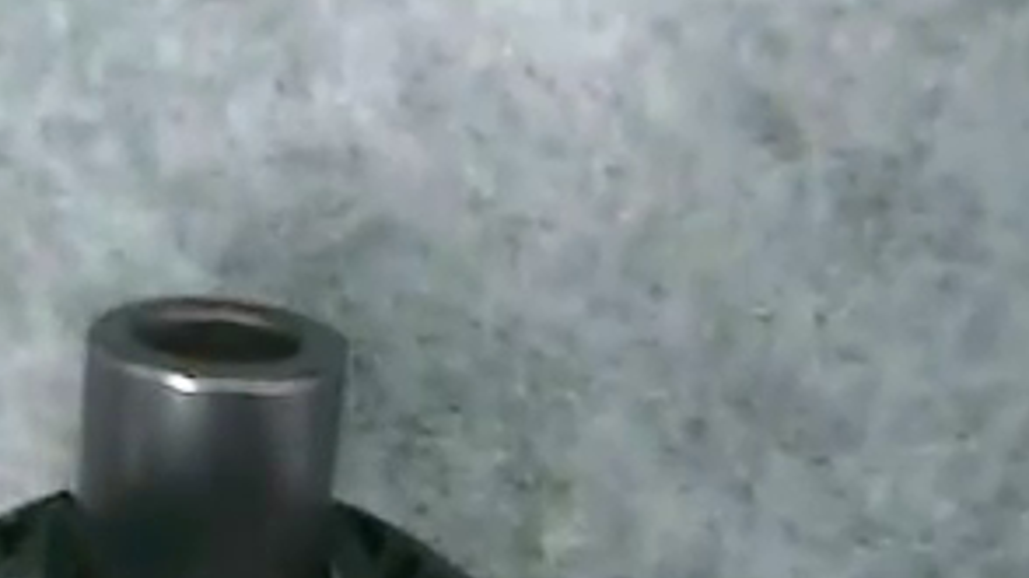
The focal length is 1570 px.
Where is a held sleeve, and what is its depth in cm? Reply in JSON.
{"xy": [211, 432], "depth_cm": 10.7}
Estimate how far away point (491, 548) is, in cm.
13.2
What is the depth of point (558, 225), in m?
0.127
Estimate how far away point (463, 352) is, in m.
0.128
